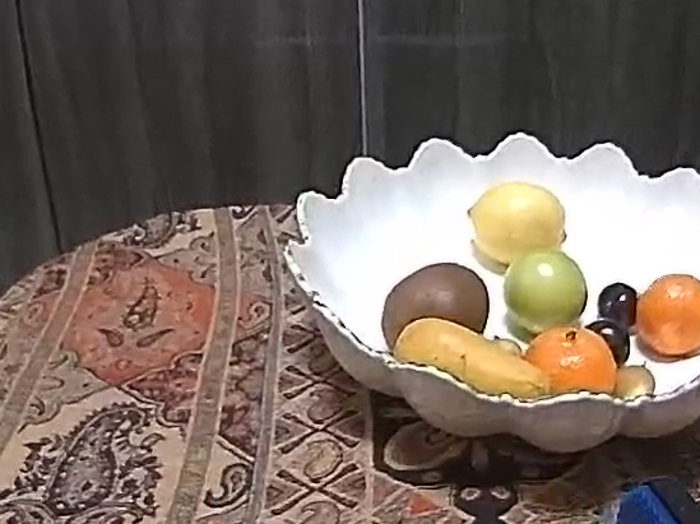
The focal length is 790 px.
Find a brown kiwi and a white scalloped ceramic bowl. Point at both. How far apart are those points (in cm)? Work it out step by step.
Brown kiwi: pixel (434, 293), depth ≈ 38.5 cm
White scalloped ceramic bowl: pixel (633, 225), depth ≈ 48.2 cm
Offset across the image ≈ 15.8 cm
Depth offset = 48.2 - 38.5 = 9.7 cm
Total distance = sqrt(offset across the image^2 + depth offset^2) = sqrt(15.8^2 + 9.7^2) = 18.5 cm
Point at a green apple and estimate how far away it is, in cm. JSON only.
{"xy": [541, 287], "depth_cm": 40.7}
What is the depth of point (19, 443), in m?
0.370
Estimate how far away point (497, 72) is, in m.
0.869
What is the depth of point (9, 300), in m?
0.500
